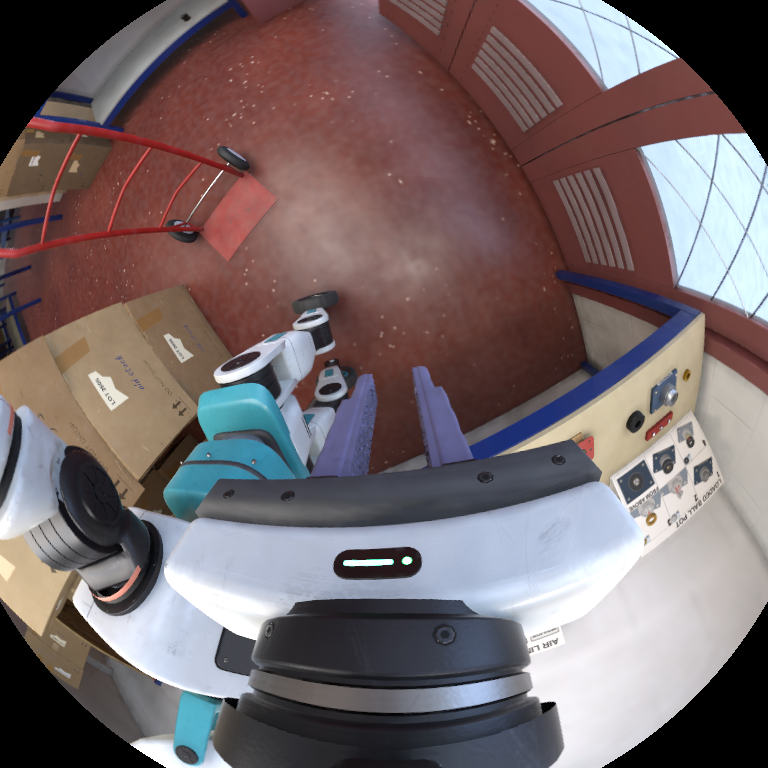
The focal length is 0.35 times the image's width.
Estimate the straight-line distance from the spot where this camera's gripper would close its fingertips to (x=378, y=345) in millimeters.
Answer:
1121

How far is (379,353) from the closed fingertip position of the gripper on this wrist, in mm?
1135

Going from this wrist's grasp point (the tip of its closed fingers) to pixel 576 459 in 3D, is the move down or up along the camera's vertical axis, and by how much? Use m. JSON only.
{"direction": "down", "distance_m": 0.022}

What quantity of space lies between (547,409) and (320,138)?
1.399 m

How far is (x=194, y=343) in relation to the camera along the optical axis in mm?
1103

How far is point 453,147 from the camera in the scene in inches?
33.23

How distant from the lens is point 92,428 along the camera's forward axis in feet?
1.589

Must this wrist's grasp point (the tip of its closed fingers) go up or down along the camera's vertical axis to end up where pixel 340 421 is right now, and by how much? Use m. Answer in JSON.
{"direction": "down", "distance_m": 0.019}

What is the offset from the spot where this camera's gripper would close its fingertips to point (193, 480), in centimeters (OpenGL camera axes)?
(-25.6, -12.5, -6.0)

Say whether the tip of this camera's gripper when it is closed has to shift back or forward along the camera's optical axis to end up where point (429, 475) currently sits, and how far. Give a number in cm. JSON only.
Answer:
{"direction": "back", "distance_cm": 13.5}

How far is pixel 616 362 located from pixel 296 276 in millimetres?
1286

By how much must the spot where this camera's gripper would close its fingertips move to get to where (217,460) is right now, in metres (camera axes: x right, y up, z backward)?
(-0.232, -0.102, -0.091)

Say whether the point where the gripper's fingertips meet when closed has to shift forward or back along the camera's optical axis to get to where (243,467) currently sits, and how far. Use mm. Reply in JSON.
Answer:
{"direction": "forward", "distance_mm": 86}

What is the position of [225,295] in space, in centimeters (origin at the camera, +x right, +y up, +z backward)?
(-84.1, 47.0, -118.5)

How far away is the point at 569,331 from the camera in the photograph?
1.234 metres

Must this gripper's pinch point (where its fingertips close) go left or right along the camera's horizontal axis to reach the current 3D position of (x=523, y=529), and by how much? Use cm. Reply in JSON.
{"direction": "right", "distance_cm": 2.3}

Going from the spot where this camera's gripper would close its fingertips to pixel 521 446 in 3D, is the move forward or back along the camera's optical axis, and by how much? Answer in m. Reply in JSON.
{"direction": "forward", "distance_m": 0.301}

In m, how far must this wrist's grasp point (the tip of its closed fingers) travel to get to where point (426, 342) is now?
1.129

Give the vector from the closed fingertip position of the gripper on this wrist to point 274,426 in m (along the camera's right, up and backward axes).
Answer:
(-0.213, -0.079, -0.257)

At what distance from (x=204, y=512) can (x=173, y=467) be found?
1.988m
